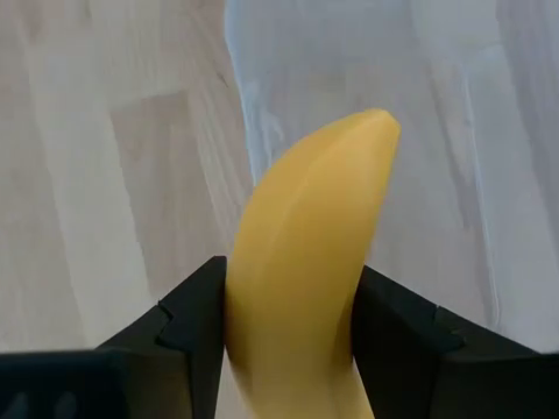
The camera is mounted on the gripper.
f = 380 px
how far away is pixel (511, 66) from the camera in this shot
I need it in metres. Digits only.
0.217

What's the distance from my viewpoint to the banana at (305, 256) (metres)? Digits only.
0.071

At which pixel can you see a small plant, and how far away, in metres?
No small plant visible.

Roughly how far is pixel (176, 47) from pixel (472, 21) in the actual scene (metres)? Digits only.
0.168

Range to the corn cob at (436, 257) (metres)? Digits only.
Not in frame.

